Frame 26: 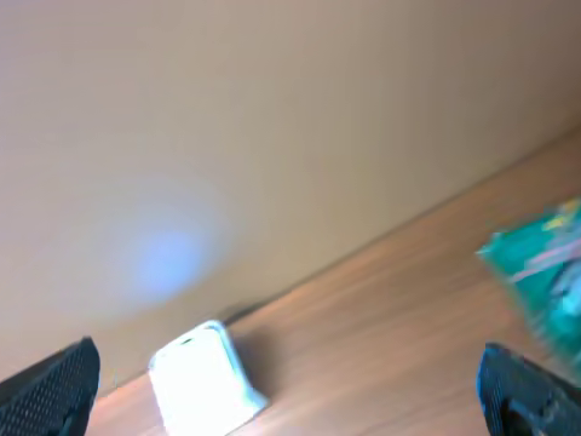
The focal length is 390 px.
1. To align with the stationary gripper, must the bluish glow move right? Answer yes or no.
yes
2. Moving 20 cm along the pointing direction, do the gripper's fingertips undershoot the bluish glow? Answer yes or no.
yes
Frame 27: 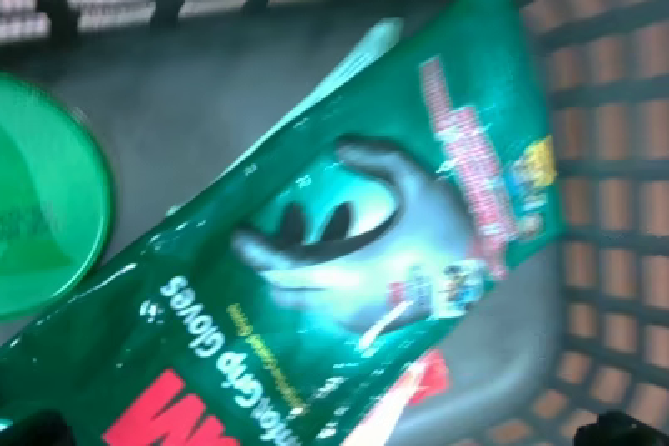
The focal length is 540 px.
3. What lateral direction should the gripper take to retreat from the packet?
right
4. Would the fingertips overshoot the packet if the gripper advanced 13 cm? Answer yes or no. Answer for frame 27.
yes
